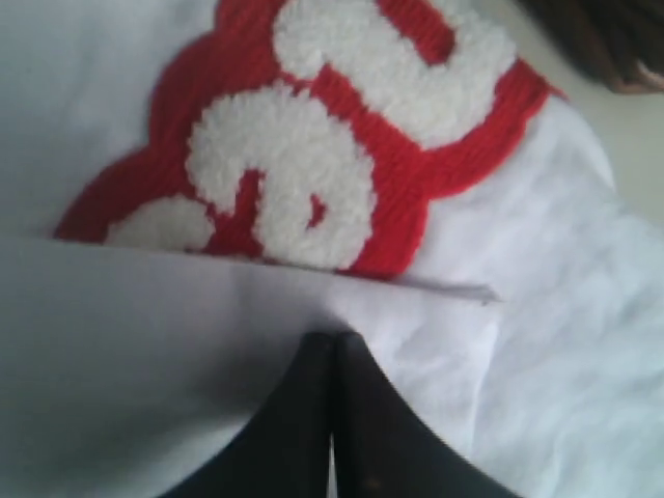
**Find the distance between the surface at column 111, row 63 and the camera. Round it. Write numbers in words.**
Eleven centimetres

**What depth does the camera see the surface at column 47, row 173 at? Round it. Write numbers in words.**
Ten centimetres

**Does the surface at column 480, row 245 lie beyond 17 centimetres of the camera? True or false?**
False

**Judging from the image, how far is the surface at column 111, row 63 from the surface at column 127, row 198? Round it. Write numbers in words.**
Three centimetres

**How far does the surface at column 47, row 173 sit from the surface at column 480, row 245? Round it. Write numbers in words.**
Nine centimetres

